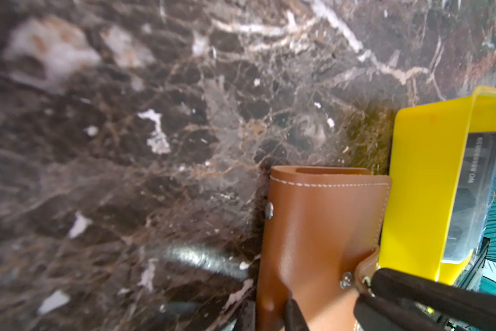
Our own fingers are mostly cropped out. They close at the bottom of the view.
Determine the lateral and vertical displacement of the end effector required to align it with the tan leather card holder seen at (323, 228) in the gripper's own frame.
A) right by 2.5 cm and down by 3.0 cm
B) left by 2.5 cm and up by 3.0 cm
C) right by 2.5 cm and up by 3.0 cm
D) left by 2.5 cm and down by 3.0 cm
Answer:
C) right by 2.5 cm and up by 3.0 cm
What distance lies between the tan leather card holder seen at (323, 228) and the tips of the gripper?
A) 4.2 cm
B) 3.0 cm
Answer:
A) 4.2 cm
